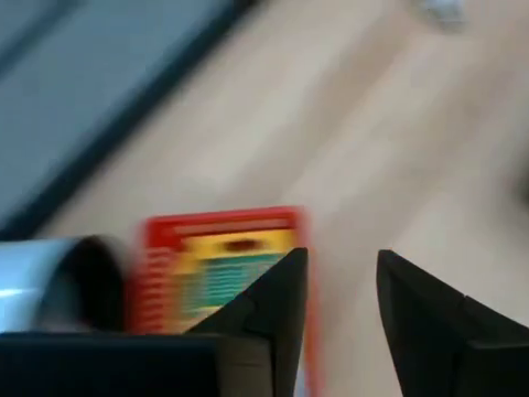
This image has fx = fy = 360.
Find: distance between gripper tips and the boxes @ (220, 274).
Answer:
158 millimetres
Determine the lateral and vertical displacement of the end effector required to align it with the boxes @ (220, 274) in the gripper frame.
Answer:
left 71 millimetres, down 76 millimetres
